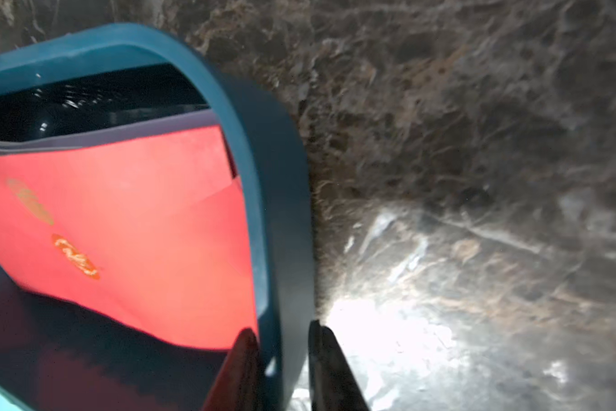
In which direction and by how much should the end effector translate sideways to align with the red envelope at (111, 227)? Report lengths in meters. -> 0.068 meters to the left
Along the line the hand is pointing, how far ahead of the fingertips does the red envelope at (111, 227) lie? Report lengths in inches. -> ~1.4 inches
